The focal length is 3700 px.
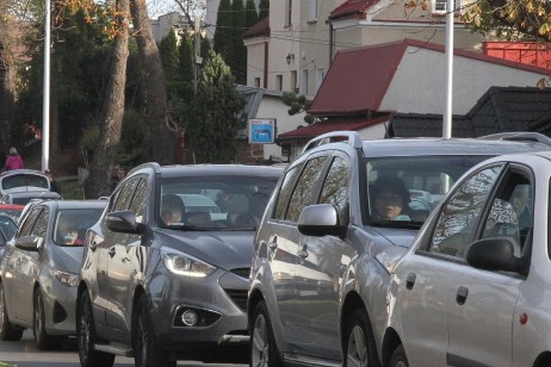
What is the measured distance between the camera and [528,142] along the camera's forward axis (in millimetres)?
26198

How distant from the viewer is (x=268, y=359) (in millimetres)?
25567

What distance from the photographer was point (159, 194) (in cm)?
3152

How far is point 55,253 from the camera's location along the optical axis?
128 ft

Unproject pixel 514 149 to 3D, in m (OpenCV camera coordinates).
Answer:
(1.59, -0.23, 24.66)

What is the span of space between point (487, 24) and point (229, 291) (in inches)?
683

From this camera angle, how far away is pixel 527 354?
15.9 metres

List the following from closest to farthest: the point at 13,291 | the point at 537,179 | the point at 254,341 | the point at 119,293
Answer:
the point at 537,179 < the point at 254,341 < the point at 119,293 < the point at 13,291

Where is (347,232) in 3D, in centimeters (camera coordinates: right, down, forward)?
(45, 31, 2302)

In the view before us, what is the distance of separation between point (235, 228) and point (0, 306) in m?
13.8

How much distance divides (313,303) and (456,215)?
5049 mm

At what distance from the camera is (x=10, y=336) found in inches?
1726

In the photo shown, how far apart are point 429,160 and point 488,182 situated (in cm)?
552

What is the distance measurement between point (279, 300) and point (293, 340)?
636mm

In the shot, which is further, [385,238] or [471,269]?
[385,238]

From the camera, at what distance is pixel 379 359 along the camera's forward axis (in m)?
21.1

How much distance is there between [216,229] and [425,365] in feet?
40.8

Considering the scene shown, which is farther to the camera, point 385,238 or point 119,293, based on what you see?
point 119,293

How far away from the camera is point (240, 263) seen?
29.2 meters

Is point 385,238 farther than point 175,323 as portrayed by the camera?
No

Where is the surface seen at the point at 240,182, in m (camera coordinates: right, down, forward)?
(-0.30, -0.01, 31.61)

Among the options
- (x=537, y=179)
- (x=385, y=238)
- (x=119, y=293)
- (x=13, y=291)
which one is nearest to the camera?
(x=537, y=179)

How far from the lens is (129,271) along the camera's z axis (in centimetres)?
3119
